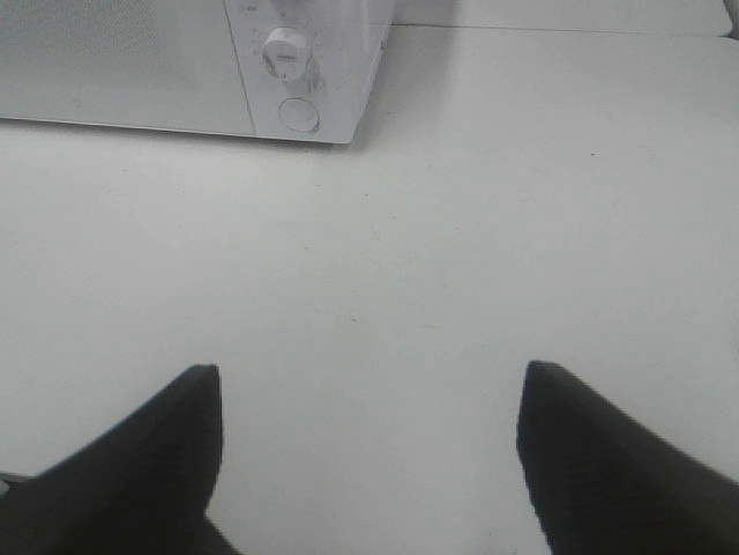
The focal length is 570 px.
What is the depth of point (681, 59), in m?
0.625
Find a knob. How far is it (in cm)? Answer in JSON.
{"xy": [286, 52], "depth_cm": 45.1}
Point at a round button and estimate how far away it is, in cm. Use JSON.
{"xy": [298, 113], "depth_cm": 51.4}
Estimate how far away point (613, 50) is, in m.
0.642
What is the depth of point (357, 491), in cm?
34.4
